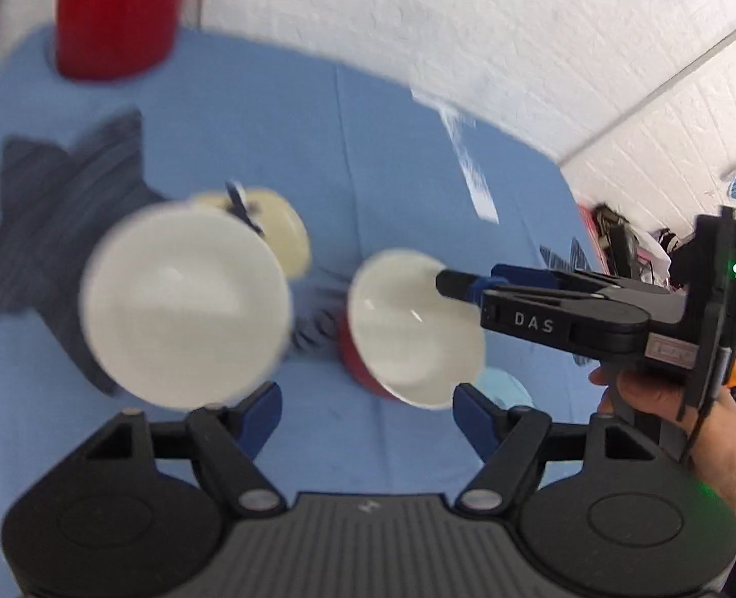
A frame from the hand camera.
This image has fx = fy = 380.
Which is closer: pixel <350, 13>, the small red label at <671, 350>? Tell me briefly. The small red label at <671, 350> is in front.
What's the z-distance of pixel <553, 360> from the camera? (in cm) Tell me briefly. It's roughly 39.1cm from the lens.
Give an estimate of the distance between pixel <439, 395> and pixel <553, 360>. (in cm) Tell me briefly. Estimated: 22.5cm.
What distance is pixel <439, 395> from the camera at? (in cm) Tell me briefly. The camera is 23.7cm from pixel <439, 395>.
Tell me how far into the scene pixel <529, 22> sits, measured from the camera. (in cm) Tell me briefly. The depth is 35.6cm.
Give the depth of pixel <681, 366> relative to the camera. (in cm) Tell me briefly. About 11.6cm.
